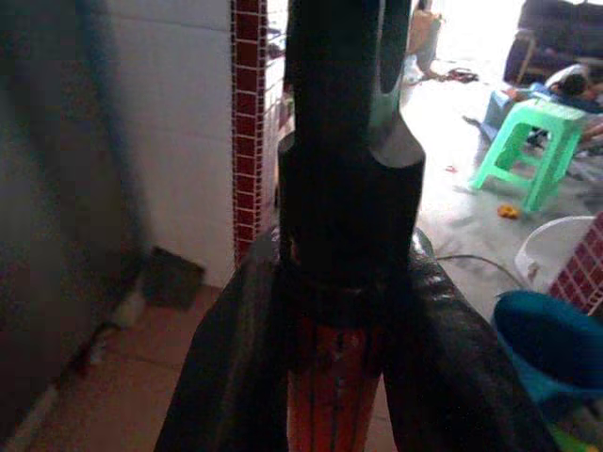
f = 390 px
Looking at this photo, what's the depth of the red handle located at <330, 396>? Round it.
It's roughly 8 cm from the lens.
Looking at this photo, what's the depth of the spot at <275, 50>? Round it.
It's roughly 81 cm from the lens.
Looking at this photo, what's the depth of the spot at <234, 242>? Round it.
It's roughly 102 cm from the lens.
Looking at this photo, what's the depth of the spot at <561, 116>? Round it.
It's roughly 151 cm from the lens.
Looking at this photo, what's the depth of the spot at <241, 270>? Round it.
It's roughly 8 cm from the lens.
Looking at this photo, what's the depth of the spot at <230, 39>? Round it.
It's roughly 72 cm from the lens.
